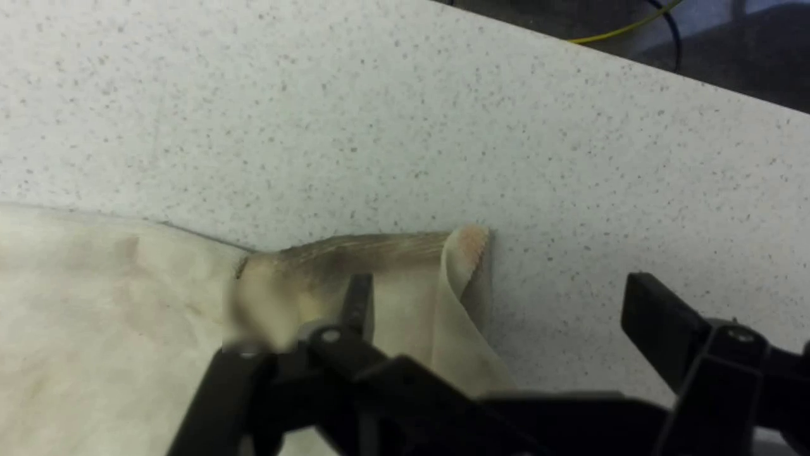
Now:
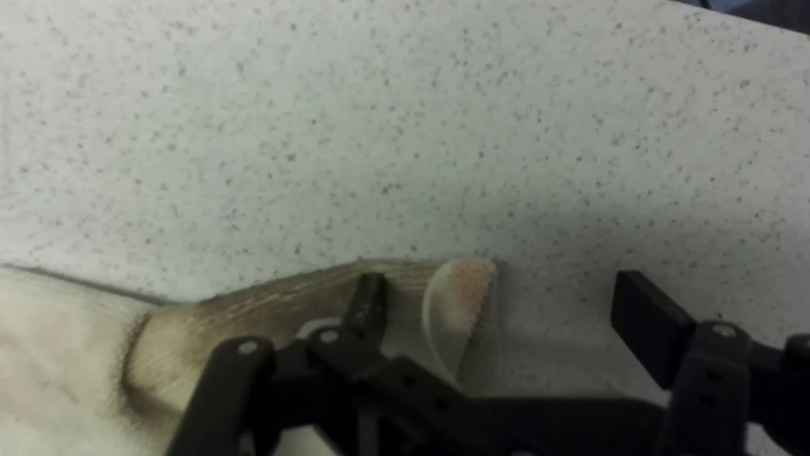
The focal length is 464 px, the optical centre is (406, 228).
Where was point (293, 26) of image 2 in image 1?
[362, 61]
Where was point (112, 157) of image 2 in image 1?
[229, 144]
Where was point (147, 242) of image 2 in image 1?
[246, 205]
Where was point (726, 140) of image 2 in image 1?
[649, 150]
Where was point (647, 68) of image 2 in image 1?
[596, 99]
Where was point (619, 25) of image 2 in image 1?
[578, 70]
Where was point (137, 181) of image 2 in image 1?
[244, 162]
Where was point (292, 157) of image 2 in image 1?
[354, 149]
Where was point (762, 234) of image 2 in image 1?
[674, 216]
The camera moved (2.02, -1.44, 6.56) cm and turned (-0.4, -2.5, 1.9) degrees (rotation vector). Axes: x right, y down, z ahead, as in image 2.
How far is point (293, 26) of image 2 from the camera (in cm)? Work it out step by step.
In image 1: (362, 61)
Lens distortion: small
Corrected for the turn = (362, 61) rotated by (0.4, 2.5, -1.9) degrees = (377, 59)
Shift in x = 377 − 293 = 84 px
Pixels from centre = 377 − 406 = -29 px
Depth = (focal length × move right − pixels from centre × move ahead) ÷ shift = (464 × 2.02 − (-29) × 6.56) ÷ 84 = (937.28 − (-190.24)) ÷ 84 = 1127.52 ÷ 84 = 13.4 cm
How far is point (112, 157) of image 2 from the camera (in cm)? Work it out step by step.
In image 1: (229, 144)
Lens distortion: small
Corrected for the turn = (229, 144) rotated by (0.4, 2.5, -1.9) degrees = (249, 147)
Shift in x = 249 − 112 = 137 px
Pixels from centre = 249 − 406 = -157 px
Depth = (focal length × move right − pixels from centre × move ahead) ÷ shift = (464 × 2.02 − (-157) × 6.56) ÷ 137 = (937.28 − (-1029.92)) ÷ 137 = 1967.2 ÷ 137 = 14.4 cm
